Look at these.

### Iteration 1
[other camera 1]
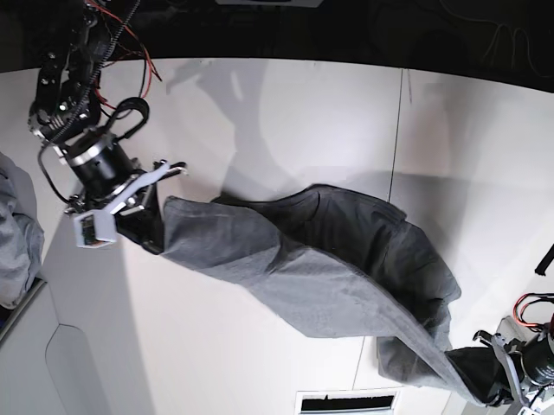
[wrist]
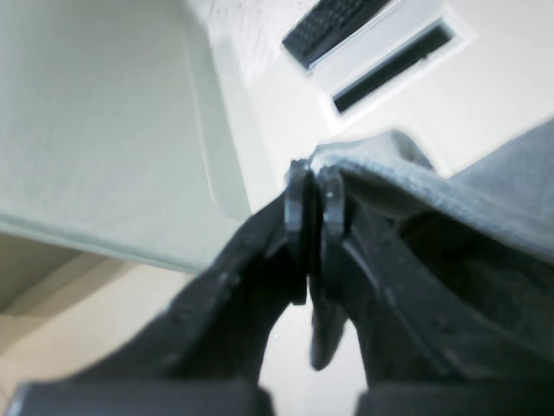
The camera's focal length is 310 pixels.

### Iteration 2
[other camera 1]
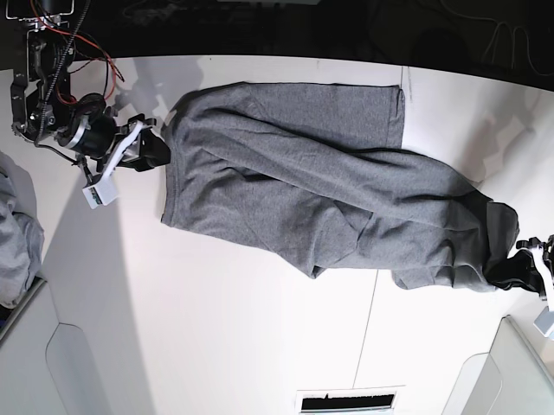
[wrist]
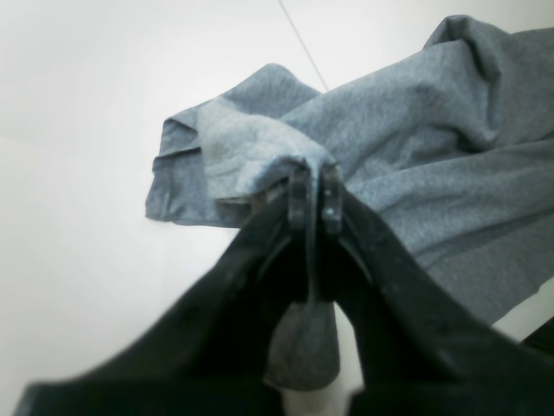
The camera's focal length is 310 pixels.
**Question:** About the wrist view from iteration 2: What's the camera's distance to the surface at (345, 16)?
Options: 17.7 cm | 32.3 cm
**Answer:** 32.3 cm

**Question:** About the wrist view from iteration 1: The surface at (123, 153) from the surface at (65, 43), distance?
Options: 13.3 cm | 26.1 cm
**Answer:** 13.3 cm

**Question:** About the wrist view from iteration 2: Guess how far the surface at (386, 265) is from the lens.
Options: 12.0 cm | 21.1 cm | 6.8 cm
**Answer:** 6.8 cm

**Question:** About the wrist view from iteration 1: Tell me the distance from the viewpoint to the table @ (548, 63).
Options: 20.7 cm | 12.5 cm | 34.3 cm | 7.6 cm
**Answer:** 34.3 cm

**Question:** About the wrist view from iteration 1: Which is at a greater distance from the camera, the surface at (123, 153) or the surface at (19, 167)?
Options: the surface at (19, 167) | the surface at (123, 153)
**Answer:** the surface at (123, 153)

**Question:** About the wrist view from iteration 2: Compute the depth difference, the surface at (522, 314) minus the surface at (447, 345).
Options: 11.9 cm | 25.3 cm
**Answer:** 25.3 cm

